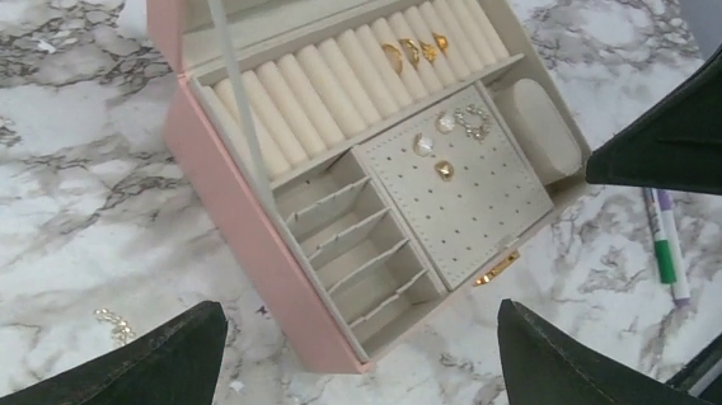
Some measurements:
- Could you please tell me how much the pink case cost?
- Sorry, the photo can't show its price.
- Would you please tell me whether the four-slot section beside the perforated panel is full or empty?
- It looks empty.
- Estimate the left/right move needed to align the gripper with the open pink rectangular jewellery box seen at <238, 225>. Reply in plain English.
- 7 cm to the left, approximately.
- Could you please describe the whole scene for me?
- A pink case with a cream interior sits on a marble-patterned surface, holding several rings and a few other small pieces of jewellery. A chain lies on the surface at the lower left, and slim pen-like items with green and purple parts are at the right. Dark gripper parts reach in from the edges of the view.
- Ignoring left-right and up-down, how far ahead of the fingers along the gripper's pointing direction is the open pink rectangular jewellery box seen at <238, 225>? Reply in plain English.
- 12 cm.
